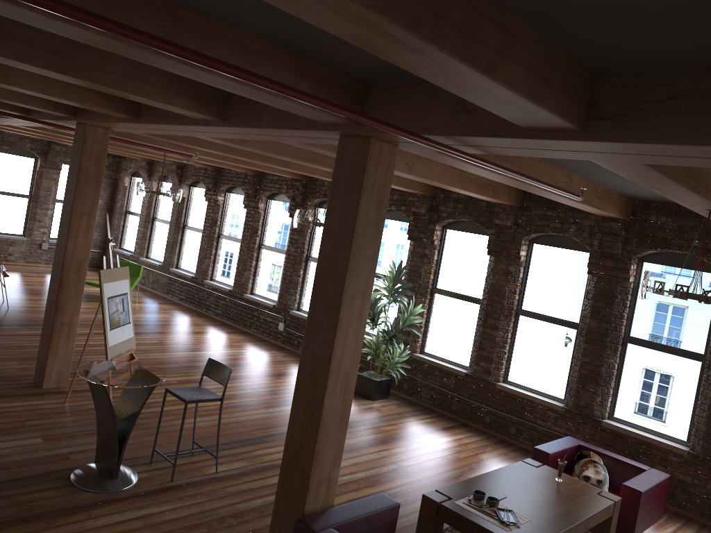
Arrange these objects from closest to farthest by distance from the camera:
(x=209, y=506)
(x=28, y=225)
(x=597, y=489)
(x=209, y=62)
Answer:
(x=209, y=62) → (x=209, y=506) → (x=597, y=489) → (x=28, y=225)

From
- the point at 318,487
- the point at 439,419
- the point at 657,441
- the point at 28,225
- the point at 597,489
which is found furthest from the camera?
the point at 28,225

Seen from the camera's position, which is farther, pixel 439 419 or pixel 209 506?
pixel 439 419

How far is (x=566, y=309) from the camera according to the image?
26.5 ft

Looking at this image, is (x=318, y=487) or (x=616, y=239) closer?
(x=318, y=487)

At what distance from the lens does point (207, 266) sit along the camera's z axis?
1352 centimetres

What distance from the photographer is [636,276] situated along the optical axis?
7.50m

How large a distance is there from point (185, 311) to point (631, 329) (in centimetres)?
896

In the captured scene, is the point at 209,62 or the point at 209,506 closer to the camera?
the point at 209,62

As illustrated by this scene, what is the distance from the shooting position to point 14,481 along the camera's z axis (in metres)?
4.92

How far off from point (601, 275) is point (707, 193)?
3298 mm

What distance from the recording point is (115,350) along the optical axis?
258 inches

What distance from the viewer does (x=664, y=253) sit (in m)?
7.31

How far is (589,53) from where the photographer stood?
2570 mm

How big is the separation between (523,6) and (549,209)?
628 cm

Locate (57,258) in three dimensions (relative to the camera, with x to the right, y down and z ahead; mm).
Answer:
(-3462, 237, 7140)

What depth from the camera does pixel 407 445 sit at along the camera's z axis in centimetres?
735

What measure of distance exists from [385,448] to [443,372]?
2.20m

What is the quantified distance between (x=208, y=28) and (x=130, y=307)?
4751 millimetres

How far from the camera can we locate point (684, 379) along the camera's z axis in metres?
7.04

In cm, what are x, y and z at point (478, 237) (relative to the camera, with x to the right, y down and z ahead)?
(182, -1, 911)

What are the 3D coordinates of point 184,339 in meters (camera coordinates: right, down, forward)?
(-2.97, 1.75, 10.68)

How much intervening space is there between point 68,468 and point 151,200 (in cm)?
1096
